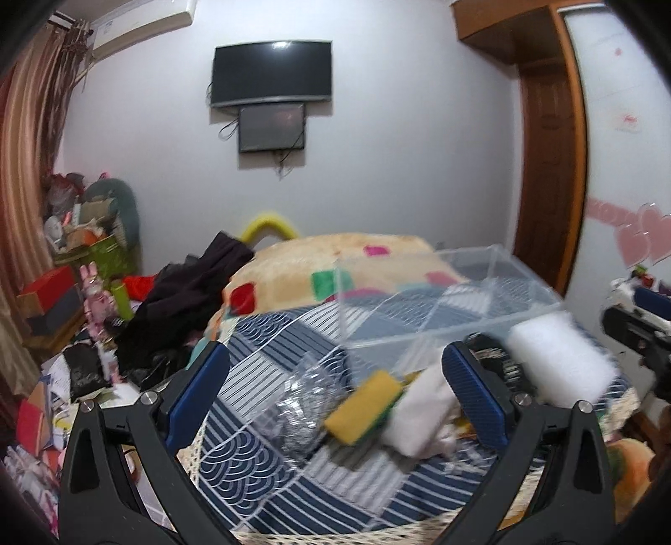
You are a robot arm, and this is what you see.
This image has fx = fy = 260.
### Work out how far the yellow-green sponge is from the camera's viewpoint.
17.3 cm.

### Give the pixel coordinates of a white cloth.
(x=423, y=410)

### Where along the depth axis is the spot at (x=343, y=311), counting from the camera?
25.5 cm.

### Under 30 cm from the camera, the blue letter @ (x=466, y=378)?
No blue letter in view.

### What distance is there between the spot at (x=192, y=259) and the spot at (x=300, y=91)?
112.7 cm.

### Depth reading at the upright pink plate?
Not in frame.

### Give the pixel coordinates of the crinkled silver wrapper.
(x=302, y=398)

